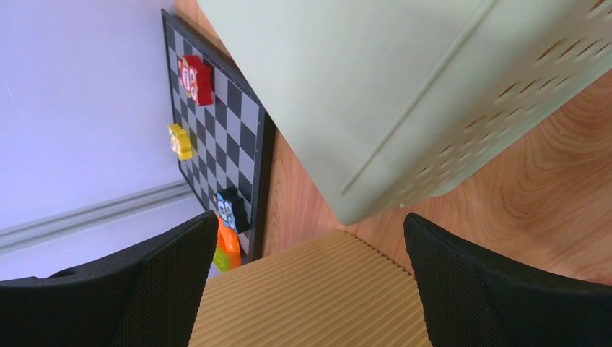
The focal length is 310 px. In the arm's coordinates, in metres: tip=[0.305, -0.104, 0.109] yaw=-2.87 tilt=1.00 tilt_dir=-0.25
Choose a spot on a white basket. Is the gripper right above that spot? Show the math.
White basket: at (404, 86)
Where the gripper would land: (327, 208)
Gap right in the picture ≈ 0.038 m
Gap up in the picture ≈ 0.064 m
Picture right, in the arm's axes = (cos(yaw), sin(yaw)) = (cos(-2.87), sin(-2.87)) = (-0.963, -0.268)
Picture up, in the arm's axes = (-sin(yaw), cos(yaw)) = (0.268, -0.963)
Move = gap right × picture right + gap up × picture up = 0.038 × (-0.963, -0.268) + 0.064 × (0.268, -0.963) = (-0.019, -0.072) m
New position = tip + move = (0.305, -0.104) + (-0.019, -0.072) = (0.286, -0.176) m
Distance to move = √((-0.019)² + (-0.072)²) = 0.074 m
Lined up (within 0.02 m)? 0.074 ≥ 0.02, so no
